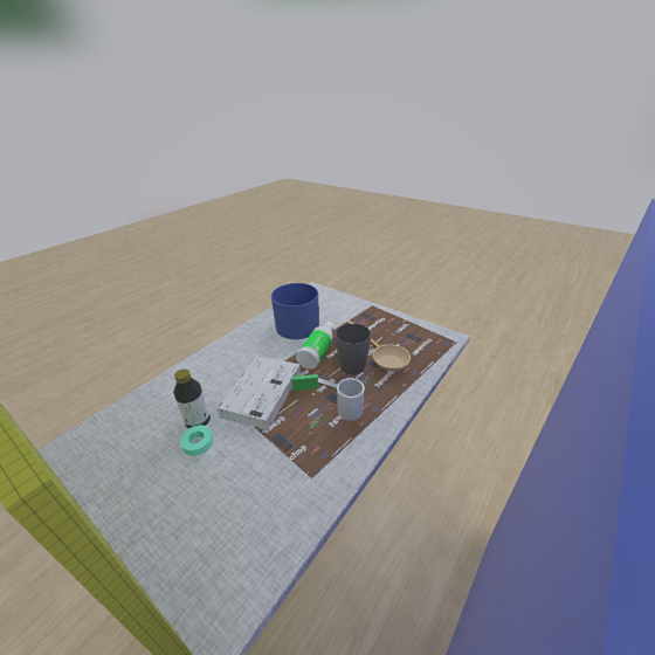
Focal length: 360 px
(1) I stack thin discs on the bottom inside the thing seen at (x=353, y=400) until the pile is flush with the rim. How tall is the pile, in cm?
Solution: 6.6
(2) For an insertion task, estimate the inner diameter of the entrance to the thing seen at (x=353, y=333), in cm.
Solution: 8.4
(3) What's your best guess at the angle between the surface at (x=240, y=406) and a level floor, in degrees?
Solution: 1
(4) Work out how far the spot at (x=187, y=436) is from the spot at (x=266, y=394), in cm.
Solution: 18.3
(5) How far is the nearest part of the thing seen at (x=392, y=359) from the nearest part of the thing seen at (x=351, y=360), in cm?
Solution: 1.5
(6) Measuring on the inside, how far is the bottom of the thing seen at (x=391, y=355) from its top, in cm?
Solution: 2.2
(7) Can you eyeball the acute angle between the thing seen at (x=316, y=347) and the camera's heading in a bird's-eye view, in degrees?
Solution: 23
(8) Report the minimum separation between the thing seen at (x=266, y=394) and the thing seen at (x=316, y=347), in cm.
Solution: 2.3
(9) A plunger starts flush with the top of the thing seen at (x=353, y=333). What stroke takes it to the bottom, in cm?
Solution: 10.4
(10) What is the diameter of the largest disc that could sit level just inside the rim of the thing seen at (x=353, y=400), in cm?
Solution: 5.2
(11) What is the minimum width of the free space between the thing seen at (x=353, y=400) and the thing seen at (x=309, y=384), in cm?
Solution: 7.4
